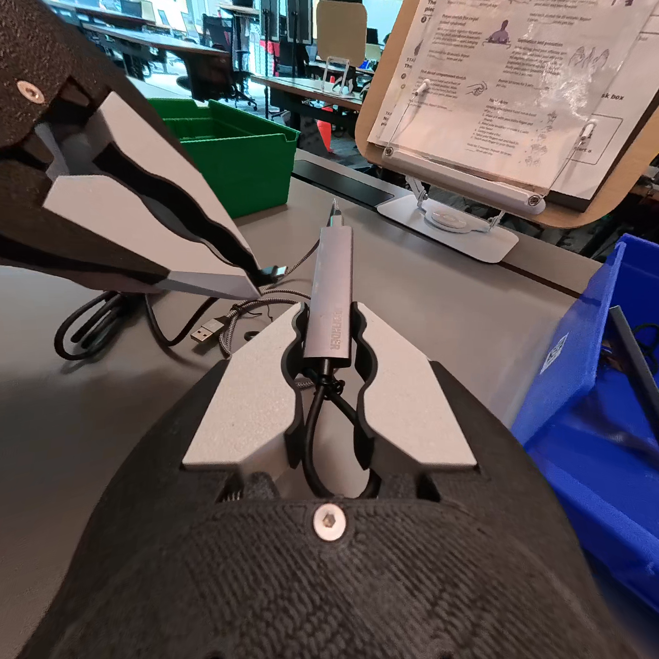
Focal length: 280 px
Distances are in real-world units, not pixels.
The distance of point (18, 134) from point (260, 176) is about 13.6 inches.
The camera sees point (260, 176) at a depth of 15.3 inches.
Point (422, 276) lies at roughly 14.3 inches from the camera.
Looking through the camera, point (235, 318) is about 10.1 inches away.
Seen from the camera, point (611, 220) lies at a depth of 54.8 inches.
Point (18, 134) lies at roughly 3.2 inches from the camera.
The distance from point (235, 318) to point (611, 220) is 77.2 inches.
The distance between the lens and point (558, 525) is 2.1 inches.
